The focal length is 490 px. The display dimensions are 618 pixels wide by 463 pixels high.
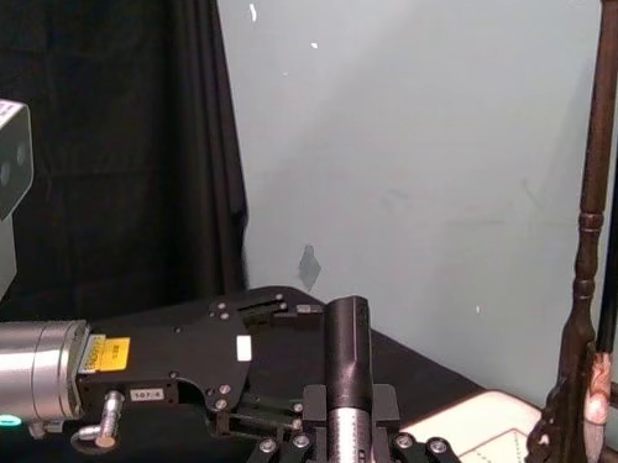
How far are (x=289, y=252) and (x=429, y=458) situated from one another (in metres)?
0.698

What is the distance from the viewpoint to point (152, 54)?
87.3 cm

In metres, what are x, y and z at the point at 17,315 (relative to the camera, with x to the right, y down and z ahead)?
(-0.456, 0.132, 0.770)

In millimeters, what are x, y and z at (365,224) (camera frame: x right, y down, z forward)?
(74, -9, 638)

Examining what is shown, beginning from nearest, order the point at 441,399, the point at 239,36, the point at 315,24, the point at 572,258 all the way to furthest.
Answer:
1. the point at 572,258
2. the point at 441,399
3. the point at 315,24
4. the point at 239,36

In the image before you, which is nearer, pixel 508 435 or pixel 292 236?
pixel 508 435

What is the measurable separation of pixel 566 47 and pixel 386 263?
1.032ft

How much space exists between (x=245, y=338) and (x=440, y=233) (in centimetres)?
29.4

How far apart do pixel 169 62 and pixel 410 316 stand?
0.636 meters

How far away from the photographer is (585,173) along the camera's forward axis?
0.272m

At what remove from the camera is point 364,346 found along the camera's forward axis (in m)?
0.167

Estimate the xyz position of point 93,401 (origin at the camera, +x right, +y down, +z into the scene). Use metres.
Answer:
(-0.122, 0.096, 0.275)

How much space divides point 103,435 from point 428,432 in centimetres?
27.4

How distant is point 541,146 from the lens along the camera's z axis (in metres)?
0.410

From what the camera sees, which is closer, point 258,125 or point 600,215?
point 600,215

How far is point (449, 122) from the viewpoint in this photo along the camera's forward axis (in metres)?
0.494

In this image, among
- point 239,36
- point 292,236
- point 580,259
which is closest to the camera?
point 580,259

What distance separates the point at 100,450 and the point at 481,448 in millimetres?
290

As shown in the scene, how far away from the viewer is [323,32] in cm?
65.7

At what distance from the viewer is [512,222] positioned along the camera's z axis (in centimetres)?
44.4

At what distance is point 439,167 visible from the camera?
1.684 feet

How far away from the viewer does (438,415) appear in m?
0.437
